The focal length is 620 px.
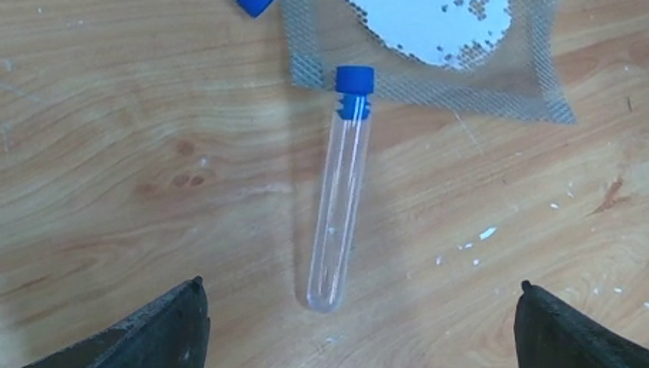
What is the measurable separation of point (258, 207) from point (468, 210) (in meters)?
0.088

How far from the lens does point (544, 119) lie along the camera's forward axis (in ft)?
0.880

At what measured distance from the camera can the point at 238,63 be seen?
0.219 meters

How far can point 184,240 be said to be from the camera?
0.206 m

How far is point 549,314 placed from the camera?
0.386 feet

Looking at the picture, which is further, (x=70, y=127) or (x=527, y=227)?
(x=527, y=227)

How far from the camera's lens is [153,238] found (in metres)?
0.203

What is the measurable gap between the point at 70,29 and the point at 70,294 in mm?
82

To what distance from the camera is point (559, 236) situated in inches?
10.47

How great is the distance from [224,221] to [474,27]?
0.131m

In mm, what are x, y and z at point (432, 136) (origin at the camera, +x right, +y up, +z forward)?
(44, 19, 246)

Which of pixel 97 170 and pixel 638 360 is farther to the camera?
pixel 97 170

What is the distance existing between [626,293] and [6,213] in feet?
0.841

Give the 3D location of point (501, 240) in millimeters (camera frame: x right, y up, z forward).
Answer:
(74, -24, 254)

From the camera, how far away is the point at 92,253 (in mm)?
195

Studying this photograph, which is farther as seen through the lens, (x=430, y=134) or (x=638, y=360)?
(x=430, y=134)

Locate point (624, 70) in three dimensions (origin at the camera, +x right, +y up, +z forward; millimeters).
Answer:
(144, 55, 290)

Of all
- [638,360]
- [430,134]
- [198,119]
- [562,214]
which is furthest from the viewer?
[562,214]

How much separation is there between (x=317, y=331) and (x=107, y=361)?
0.132m

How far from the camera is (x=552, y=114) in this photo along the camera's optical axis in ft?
0.887

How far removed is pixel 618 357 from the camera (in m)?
0.094

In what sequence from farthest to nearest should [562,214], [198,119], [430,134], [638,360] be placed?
[562,214], [430,134], [198,119], [638,360]

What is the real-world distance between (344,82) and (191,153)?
59mm
